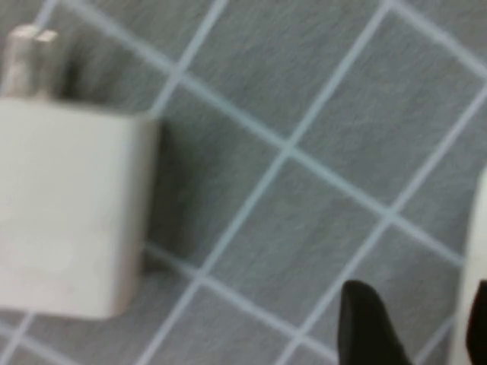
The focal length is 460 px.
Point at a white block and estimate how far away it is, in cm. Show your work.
Location: (68, 205)
Endpoints: (55, 314), (80, 106)
Size in the image = √((80 − 55)² + (314 − 106)²) = 209 px
Physical size ≈ 5.3 cm
Depth = focal length × physical size / size in the image = 460 × 5.3 / 209 = 11.7 cm
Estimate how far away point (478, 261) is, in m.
0.150
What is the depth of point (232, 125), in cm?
14.0
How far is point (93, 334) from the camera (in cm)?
15.4
